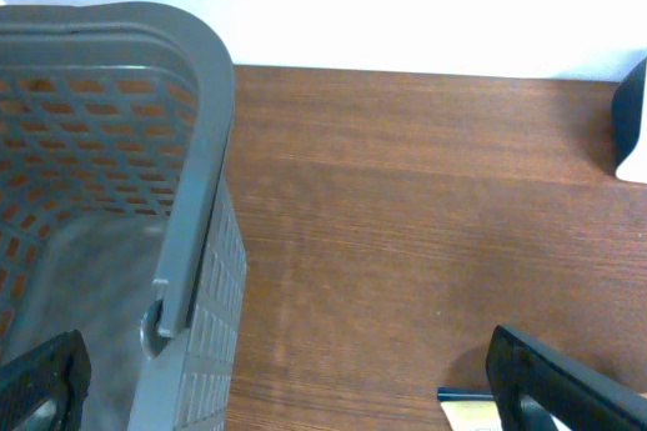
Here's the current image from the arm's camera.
hand move to the grey basket at (63, 104) (mm) ... left: 187, up: 3, forward: 263
